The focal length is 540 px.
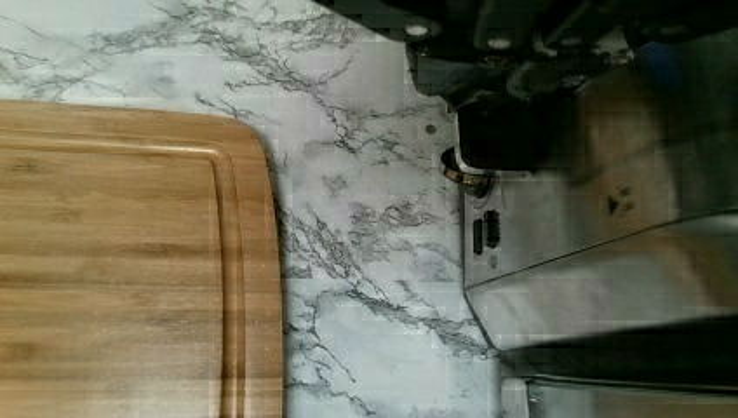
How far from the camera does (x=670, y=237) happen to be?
13.5 cm

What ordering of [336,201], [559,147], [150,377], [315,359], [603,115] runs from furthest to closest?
1. [336,201]
2. [315,359]
3. [150,377]
4. [559,147]
5. [603,115]

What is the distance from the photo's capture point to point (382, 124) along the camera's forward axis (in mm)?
300

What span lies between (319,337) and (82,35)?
0.201m

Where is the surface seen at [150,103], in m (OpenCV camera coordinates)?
(-0.118, -0.052, 0.280)

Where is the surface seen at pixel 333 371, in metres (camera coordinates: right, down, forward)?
(-0.021, 0.081, 0.258)

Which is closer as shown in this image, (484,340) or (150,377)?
(150,377)

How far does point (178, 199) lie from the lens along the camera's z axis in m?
0.251

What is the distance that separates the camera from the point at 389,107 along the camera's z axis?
0.997ft

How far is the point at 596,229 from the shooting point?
157 mm

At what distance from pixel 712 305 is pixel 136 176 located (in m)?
0.230

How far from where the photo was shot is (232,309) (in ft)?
0.796

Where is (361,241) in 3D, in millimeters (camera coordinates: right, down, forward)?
(-8, 20, 280)

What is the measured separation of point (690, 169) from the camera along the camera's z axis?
5.21 inches

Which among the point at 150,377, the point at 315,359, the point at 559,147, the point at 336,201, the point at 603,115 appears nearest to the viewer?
the point at 603,115

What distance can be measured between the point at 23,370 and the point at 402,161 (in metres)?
0.199

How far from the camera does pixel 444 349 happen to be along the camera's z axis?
0.890ft

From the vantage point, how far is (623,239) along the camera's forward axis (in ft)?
0.482

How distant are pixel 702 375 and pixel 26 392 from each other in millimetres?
245

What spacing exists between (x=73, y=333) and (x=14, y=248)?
0.046m

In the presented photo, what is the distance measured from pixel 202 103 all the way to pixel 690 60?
0.227 metres

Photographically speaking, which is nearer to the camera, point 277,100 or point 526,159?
point 526,159

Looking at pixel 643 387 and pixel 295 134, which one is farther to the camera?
pixel 295 134
